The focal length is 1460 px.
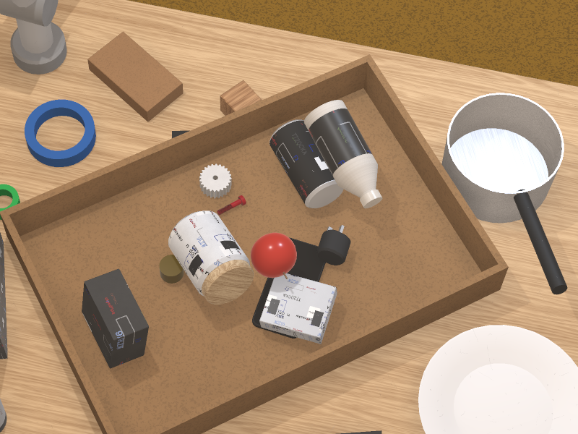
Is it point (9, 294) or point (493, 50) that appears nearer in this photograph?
point (9, 294)

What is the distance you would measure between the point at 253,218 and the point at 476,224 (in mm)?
327

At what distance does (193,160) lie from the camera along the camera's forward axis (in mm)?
2190

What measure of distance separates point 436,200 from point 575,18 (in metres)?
0.362

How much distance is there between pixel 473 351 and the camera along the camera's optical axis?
2.053 meters

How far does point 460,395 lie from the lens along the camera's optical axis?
2.030 metres

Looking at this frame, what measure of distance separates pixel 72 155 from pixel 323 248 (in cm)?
40.4

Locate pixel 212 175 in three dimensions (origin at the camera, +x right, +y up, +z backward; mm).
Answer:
(-114, 61, -2160)

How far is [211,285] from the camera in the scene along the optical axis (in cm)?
199.9

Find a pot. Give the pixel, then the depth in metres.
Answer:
(507,162), 2.208 metres

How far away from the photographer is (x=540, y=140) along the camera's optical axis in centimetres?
220.1

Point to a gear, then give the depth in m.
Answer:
(215, 181), 2.156 m

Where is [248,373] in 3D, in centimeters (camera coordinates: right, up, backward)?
(-5.7, -21.8, -203.7)

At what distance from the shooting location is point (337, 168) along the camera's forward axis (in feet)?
6.825

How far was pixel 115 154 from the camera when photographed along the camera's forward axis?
2.199 m

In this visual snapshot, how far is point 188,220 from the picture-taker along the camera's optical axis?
2.046 meters

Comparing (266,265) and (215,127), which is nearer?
(266,265)

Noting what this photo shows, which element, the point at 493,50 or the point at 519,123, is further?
the point at 493,50

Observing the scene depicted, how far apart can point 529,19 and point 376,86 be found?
0.270 metres
